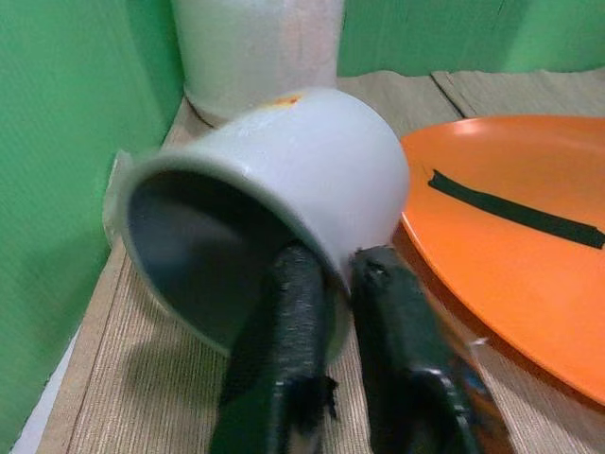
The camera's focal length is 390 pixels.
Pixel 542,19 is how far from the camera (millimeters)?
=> 324 millimeters
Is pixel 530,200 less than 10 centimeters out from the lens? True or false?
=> false
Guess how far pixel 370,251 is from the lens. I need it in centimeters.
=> 8.9 centimeters
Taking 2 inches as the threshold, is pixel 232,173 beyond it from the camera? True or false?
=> true
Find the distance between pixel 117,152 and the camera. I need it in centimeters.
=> 19.3 centimeters
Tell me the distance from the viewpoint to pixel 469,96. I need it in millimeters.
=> 320 millimeters
